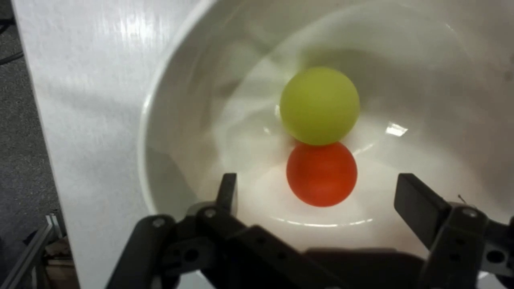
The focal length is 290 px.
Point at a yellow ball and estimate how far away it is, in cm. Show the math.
Location: (320, 106)
Endpoints: (280, 106), (359, 106)
Size in pixels = 359 - 280 = 79 px
Real size: about 3.5 cm
Distance from the camera = focal length * real size / size in pixels = 290 * 3.5 / 79 = 12.8 cm
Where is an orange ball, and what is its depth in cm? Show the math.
Location: (322, 165)
Endpoints: (286, 175), (356, 174)
Size in pixels = sqrt((356 - 286)^2 + (175 - 174)^2) = 70 px
Real size: about 3.7 cm
Distance from the camera = focal length * real size / size in pixels = 290 * 3.7 / 70 = 15.3 cm
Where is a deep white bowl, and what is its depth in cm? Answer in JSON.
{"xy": [422, 51], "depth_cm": 13.5}
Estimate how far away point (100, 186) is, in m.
0.21
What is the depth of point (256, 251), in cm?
8.7
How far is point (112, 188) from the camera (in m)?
0.21
